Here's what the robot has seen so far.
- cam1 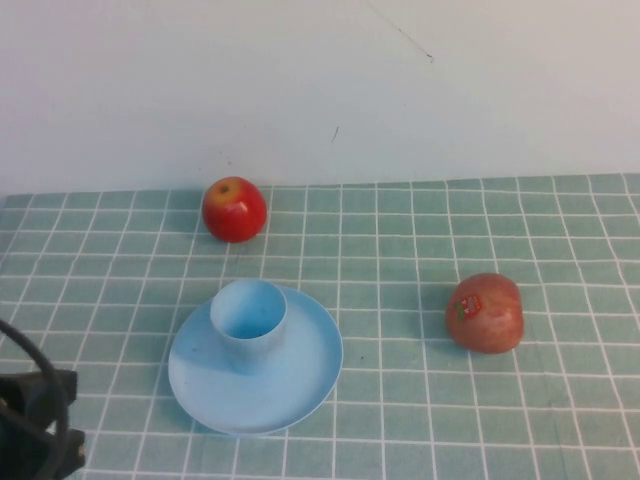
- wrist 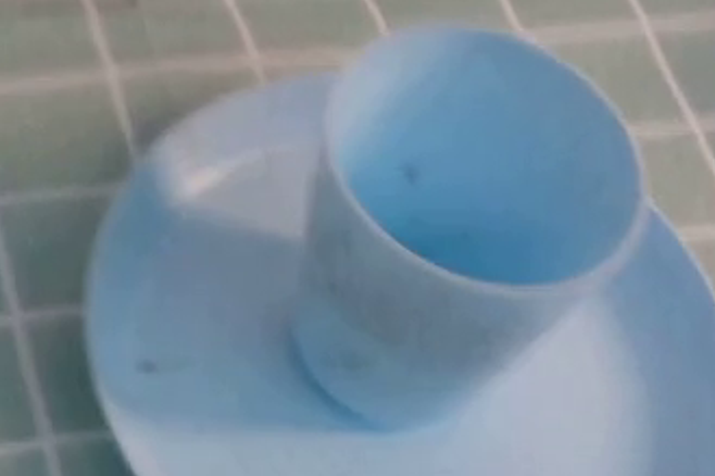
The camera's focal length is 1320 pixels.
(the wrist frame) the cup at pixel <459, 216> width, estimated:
9.6 centimetres
